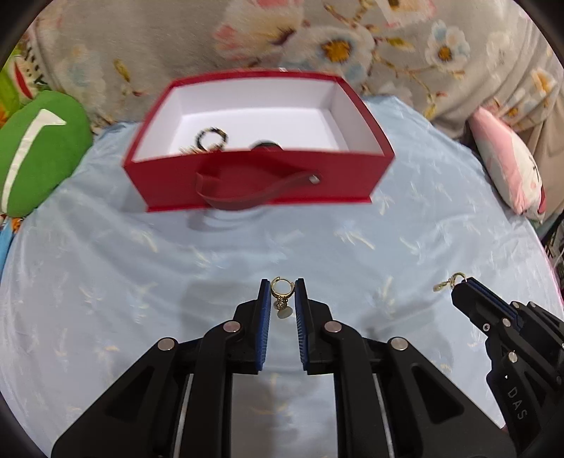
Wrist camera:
> how far between the open red box at (261,180) and the point at (158,239)
[cm]
14.8
> Is the point at (158,239) nearer than 40 cm to the camera or not?
yes
> How far do you reckon the point at (425,217) is from the pale blue cloth at (106,282) (cm)?
46.5
> What depth does the camera see the open red box at (261,180) at (cm)?
24.5
